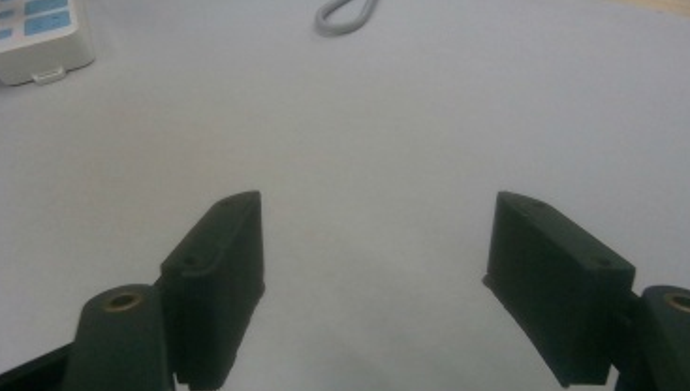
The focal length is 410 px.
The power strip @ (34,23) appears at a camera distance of 31.9 centimetres.
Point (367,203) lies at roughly 21.6 centimetres from the camera.
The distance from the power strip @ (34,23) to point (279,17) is 19.4 centimetres.
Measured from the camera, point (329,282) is 18.7 centimetres away.
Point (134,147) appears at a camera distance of 25.5 centimetres.
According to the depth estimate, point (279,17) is 36.1 centimetres from the camera.
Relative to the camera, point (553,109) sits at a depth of 25.9 centimetres.
